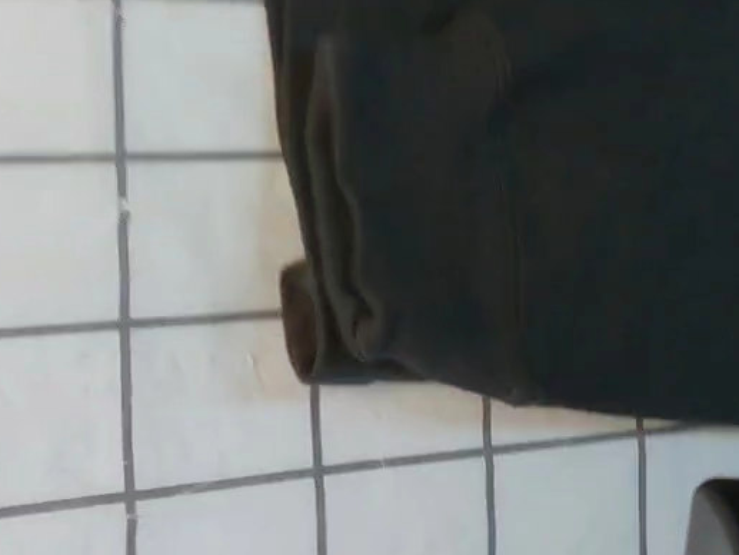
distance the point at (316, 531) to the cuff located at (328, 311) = 54 millimeters.
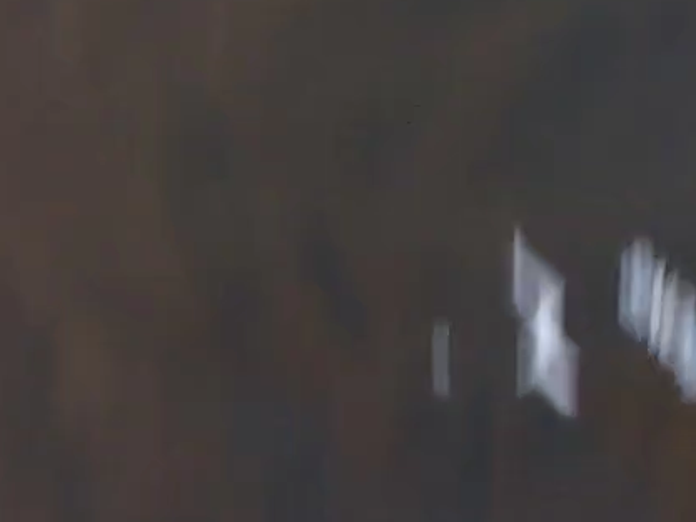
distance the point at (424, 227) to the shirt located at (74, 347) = 93 millimeters.
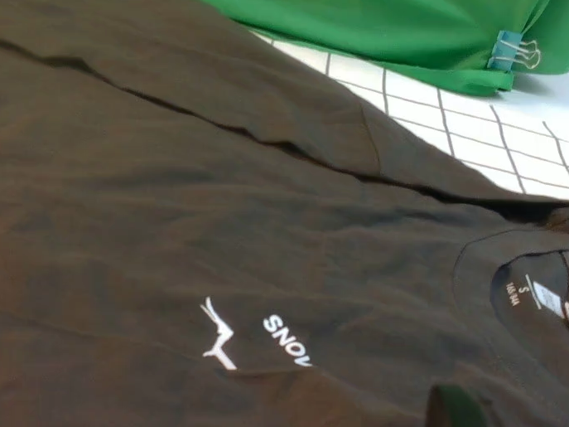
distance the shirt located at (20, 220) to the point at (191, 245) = 82 millimeters.
